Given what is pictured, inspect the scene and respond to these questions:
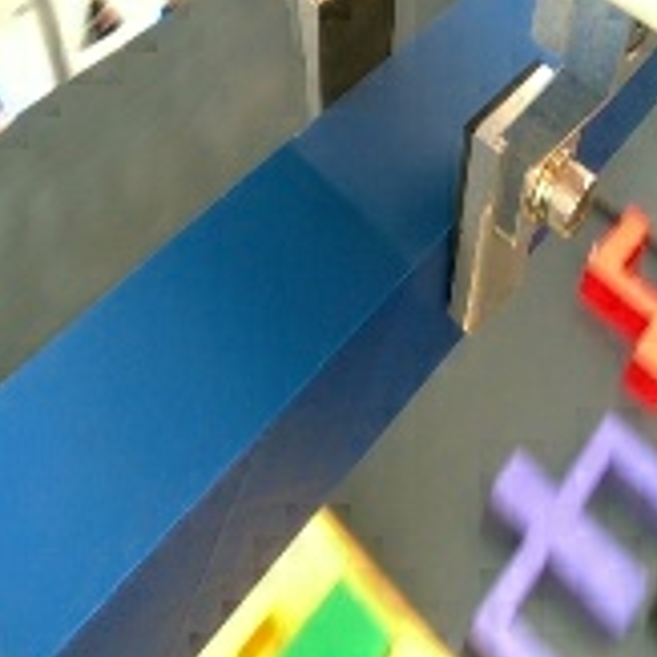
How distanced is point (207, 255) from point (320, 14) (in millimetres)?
48

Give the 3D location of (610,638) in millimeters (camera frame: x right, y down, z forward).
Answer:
(178, 148, 383)

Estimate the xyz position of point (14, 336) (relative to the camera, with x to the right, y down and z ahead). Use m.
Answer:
(-0.189, 0.004, 0.391)

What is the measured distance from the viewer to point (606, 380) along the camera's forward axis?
1.568ft

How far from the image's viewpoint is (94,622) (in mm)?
101

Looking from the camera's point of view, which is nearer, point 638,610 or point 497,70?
point 497,70

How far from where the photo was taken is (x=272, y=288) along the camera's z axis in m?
0.129

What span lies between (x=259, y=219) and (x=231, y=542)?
0.051 m

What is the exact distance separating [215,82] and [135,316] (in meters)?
0.358

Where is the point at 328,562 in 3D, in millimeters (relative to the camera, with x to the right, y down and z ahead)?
(0, 101, 363)

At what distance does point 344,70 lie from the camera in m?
0.157

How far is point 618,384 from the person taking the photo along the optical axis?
0.476 meters

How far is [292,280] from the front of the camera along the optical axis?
130 mm

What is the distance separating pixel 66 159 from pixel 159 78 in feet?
0.246

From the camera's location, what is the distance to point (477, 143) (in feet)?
0.385

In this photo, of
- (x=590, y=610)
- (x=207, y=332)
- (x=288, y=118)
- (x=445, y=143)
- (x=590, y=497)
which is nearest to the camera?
(x=207, y=332)

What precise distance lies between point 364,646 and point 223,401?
9.01 inches

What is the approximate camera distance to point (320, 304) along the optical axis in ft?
0.414

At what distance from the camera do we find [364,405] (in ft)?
0.459

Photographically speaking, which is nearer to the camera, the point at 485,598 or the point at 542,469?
the point at 485,598

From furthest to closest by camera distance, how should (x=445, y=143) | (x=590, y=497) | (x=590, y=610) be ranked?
1. (x=590, y=497)
2. (x=590, y=610)
3. (x=445, y=143)

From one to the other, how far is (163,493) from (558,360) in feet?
1.426
